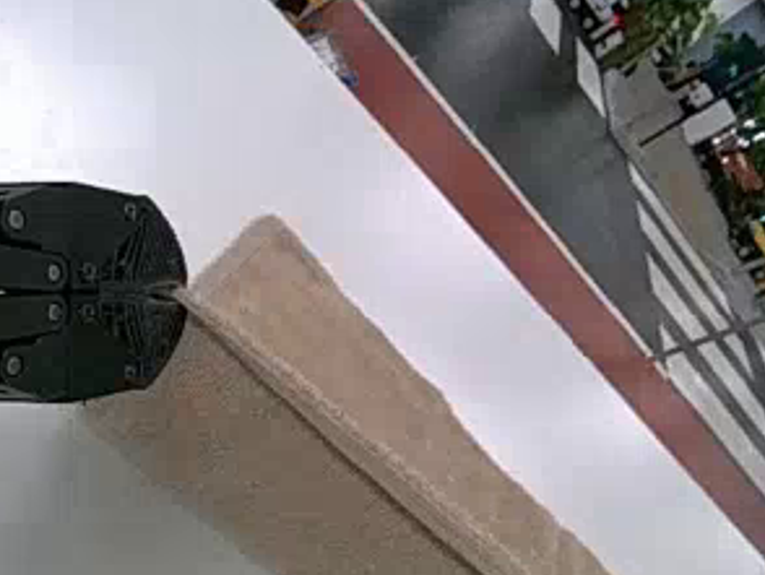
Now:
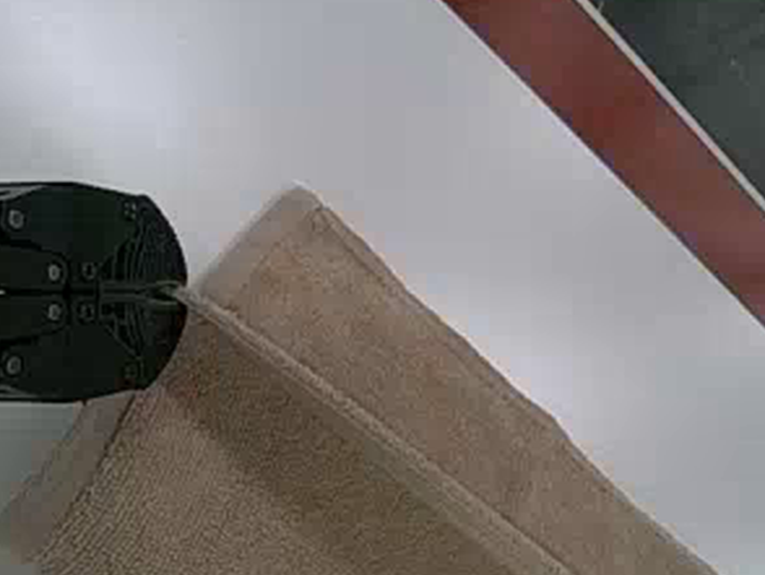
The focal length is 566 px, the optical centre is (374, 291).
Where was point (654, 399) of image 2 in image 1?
[519, 406]
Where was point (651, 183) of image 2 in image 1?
[518, 279]
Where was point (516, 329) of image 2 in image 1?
[423, 343]
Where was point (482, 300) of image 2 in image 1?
[399, 320]
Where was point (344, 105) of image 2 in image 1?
[306, 176]
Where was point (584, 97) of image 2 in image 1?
[461, 203]
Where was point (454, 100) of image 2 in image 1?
[378, 181]
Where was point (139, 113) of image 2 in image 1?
[176, 164]
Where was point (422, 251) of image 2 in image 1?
[359, 281]
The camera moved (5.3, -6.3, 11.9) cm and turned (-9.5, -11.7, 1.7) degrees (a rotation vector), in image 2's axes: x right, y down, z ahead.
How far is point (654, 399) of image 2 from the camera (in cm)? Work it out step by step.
Match in image 1: (519, 406)
Lens distortion: small
Without the rotation = (519, 406) rotated by (9.5, 11.7, -1.7) degrees = (649, 309)
Disparity in y = 309 − 399 = -90 px
Pixels from centre = 309 − 291 = 18 px
Depth = (focal length × move down − pixels from centre × move ahead) ÷ disparity = (566 × (-6.3) − 18 × 11.9) ÷ (-90) = (-3565.8 − 214.2) ÷ (-90) = -3780 ÷ (-90) = 42.0 cm
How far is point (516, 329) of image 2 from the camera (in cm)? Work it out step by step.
Match in image 1: (423, 343)
Lens distortion: small
Without the rotation = (423, 343) rotated by (9.5, 11.7, -1.7) degrees = (544, 245)
Disparity in y = 245 − 329 = -84 px
Pixels from centre = 245 − 291 = -46 px
Depth = (focal length × move down − pixels from centre × move ahead) ÷ disparity = (566 × (-6.3) − (-46) × 11.9) ÷ (-84) = (-3565.8 − (-547.4)) ÷ (-84) = -3018.4 ÷ (-84) = 35.9 cm
